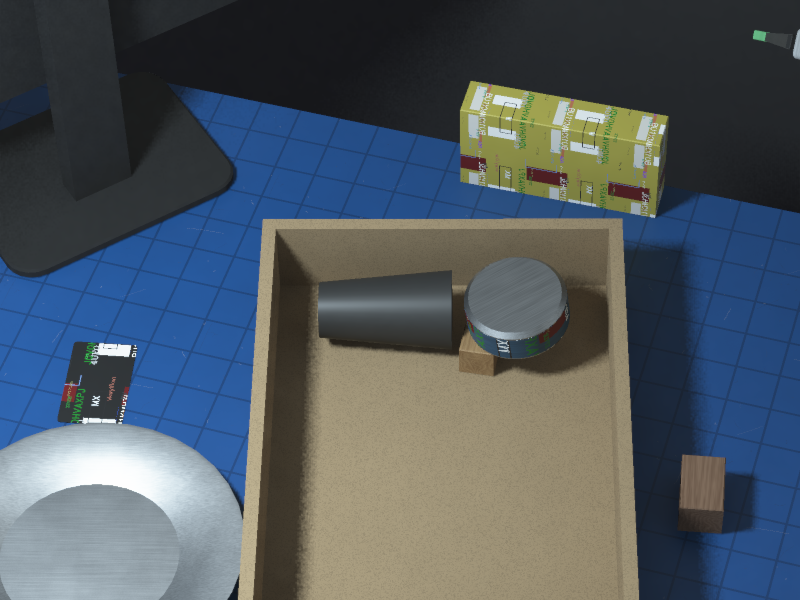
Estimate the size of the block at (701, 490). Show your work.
Physical size ≈ 6.0 cm
Edges: (699, 531), (704, 456)
Size in the image = √((704 - 699)² + (531 - 456)²) = 75 px
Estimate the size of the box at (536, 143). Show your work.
Physical size ≈ 17.8 cm
Edges: (460, 130), (664, 167)
Size in the image = √((664 - 460)² + (167 - 130)²) = 207 px
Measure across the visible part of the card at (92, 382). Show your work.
Physical size ≈ 5.4 cm
Edges: (66, 377), (128, 389)
Size in the image = √((128 - 66)² + (389 - 377)²) = 63 px
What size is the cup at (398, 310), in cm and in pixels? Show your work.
Physical size ≈ 11.0 cm
Edges: (318, 310), (451, 310)
Size in the image = 451 - 318 = 133 px
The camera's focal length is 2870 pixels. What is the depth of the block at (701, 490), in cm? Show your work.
Distance from the camera = focal length · physical size / size in the image = 2870 · 6.0 / 75 = 229.6 cm
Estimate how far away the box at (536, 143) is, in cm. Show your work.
Distance from the camera = focal length · physical size / size in the image = 2870 · 17.8 / 207 = 246.8 cm
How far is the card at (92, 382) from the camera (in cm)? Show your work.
Distance from the camera = focal length · physical size / size in the image = 2870 · 5.4 / 63 = 246.0 cm
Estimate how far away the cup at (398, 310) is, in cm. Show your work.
Distance from the camera = focal length · physical size / size in the image = 2870 · 11.0 / 133 = 237.4 cm
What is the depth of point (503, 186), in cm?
251.4
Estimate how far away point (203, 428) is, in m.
2.35
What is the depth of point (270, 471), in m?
2.32
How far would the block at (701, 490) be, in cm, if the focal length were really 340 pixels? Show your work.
Distance from the camera = focal length · physical size / size in the image = 340 · 6.0 / 75 = 27.2 cm
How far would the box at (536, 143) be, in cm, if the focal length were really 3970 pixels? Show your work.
Distance from the camera = focal length · physical size / size in the image = 3970 · 17.8 / 207 = 341.4 cm
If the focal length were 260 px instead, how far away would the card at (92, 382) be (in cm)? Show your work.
Distance from the camera = focal length · physical size / size in the image = 260 · 5.4 / 63 = 22.3 cm
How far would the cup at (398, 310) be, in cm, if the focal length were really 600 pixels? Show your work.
Distance from the camera = focal length · physical size / size in the image = 600 · 11.0 / 133 = 49.6 cm
